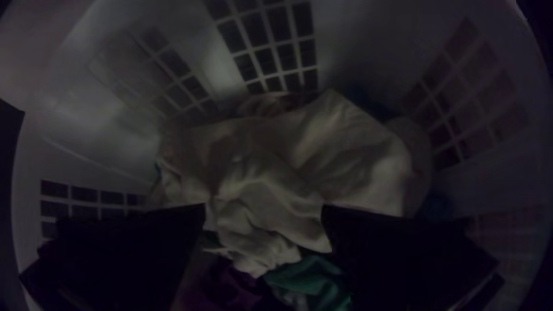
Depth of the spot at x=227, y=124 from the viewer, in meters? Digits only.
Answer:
0.201
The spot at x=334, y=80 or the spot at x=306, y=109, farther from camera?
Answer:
spot at x=334, y=80
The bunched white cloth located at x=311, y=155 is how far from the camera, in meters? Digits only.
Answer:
0.154
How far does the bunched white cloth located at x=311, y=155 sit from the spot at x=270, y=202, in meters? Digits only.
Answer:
0.049
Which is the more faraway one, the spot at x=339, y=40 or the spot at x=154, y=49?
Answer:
spot at x=339, y=40
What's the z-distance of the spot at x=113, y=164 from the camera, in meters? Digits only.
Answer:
0.204
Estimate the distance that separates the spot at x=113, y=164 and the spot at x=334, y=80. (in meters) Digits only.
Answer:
0.290
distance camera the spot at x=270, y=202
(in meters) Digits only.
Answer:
0.146
